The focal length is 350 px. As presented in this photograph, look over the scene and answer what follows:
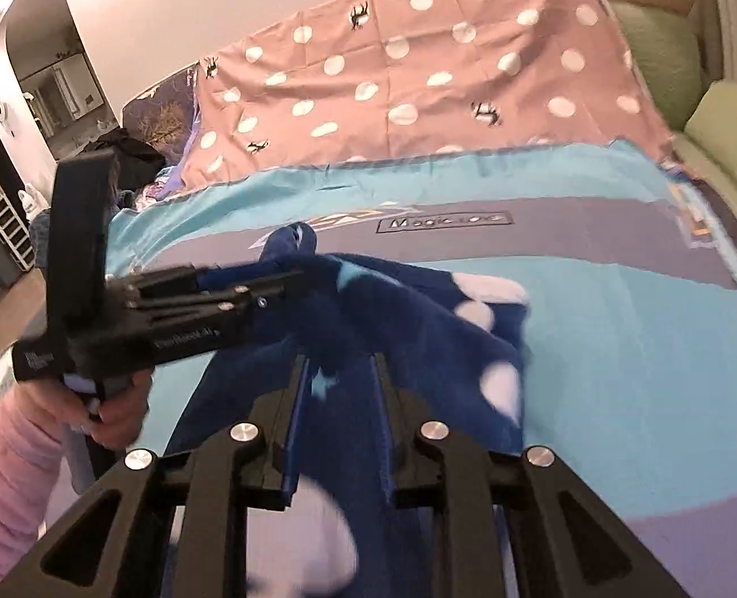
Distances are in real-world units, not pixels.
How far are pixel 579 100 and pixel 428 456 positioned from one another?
3.053 ft

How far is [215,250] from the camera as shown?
485 millimetres

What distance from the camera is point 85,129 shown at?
2.406 m

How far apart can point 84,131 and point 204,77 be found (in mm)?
2809

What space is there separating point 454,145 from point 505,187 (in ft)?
0.755

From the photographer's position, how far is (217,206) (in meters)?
0.706

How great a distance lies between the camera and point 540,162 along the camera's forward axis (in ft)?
1.860

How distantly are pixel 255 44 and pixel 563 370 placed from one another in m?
1.315

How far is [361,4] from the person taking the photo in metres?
0.819

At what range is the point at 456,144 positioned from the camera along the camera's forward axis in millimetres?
669

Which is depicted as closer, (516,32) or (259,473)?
(259,473)

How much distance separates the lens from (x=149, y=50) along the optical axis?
1.073m

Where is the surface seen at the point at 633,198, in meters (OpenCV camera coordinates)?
(0.389, -0.135, 0.383)

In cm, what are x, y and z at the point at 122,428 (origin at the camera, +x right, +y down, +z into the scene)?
(-14.9, 8.4, 16.6)

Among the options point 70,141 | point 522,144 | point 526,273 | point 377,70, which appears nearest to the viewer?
point 526,273

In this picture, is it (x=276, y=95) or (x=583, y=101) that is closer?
(x=583, y=101)

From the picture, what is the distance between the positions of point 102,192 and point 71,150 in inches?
145.94

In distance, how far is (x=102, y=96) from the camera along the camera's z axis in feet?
8.109

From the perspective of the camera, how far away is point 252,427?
81 millimetres

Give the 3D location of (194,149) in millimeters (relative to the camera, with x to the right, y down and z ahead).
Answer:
(-608, -526, 1041)

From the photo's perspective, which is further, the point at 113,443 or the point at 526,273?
the point at 526,273

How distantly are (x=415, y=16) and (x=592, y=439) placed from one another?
1.105m

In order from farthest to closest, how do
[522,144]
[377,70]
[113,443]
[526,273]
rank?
[377,70] → [522,144] → [526,273] → [113,443]
